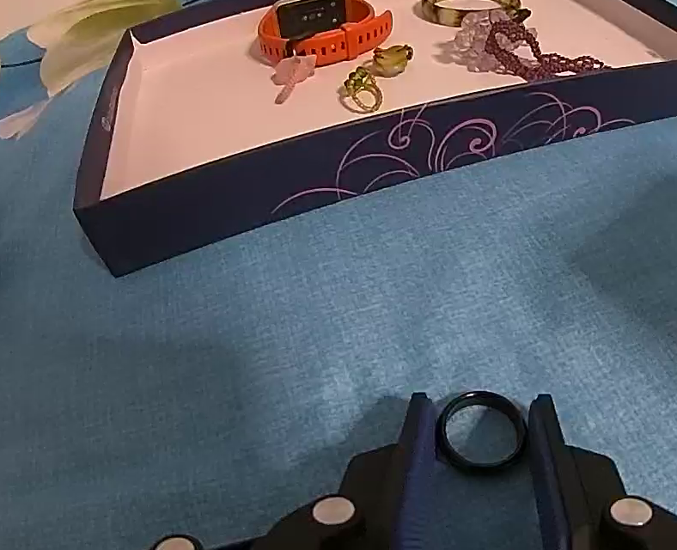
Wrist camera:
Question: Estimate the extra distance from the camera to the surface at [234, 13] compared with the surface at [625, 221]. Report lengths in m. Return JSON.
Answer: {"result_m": 0.136}

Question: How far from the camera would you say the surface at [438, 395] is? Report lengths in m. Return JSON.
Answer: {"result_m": 0.132}

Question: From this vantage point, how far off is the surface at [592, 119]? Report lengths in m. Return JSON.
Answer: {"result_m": 0.188}

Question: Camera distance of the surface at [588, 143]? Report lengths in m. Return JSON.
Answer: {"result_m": 0.191}

